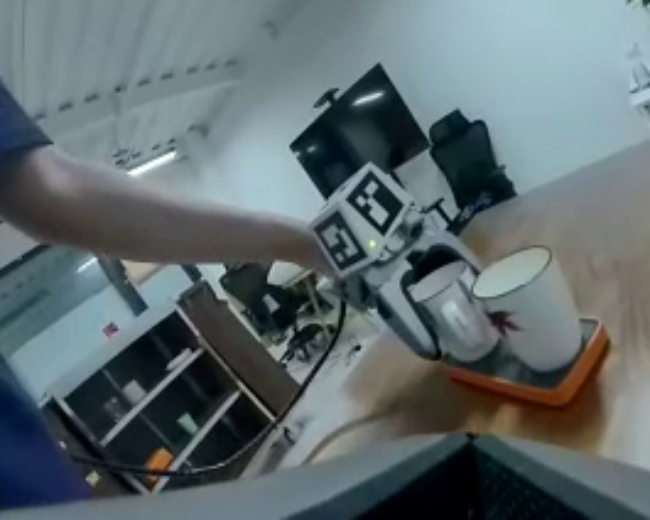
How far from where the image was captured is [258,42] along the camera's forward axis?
12.095ft

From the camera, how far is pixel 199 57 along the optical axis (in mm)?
3548

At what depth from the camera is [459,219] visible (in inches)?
98.93

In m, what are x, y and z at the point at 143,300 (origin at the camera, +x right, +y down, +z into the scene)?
(-2.272, 0.488, 4.797)

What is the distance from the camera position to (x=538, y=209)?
0.71 m

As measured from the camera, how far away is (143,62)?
10.252 feet

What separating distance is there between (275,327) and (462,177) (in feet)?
7.24

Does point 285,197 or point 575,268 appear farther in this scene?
point 285,197

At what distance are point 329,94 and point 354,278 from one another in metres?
3.04

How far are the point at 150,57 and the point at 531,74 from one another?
311.3 centimetres

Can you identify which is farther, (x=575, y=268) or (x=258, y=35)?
(x=258, y=35)

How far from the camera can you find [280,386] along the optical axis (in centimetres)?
232.7

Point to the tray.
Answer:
(538, 383)

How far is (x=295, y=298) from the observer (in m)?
3.72

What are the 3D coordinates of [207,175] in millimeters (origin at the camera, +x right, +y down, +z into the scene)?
(-1667, -1151, 5389)

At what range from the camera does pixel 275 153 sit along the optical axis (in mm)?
4168

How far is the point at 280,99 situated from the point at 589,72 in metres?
2.91

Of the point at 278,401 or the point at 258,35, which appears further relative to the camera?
the point at 258,35
